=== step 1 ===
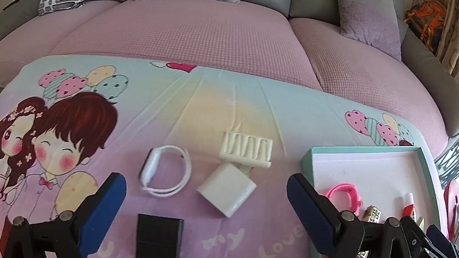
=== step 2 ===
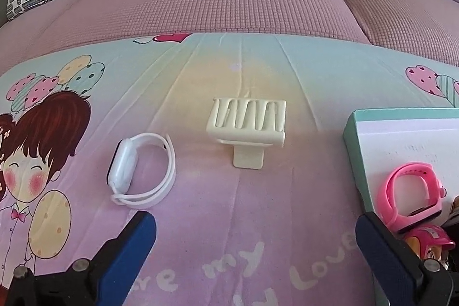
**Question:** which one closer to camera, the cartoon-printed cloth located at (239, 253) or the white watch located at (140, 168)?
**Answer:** The cartoon-printed cloth

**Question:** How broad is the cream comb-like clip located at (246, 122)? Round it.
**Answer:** 5 centimeters

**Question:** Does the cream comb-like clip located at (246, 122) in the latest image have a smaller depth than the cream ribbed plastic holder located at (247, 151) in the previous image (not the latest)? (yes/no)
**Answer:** Yes

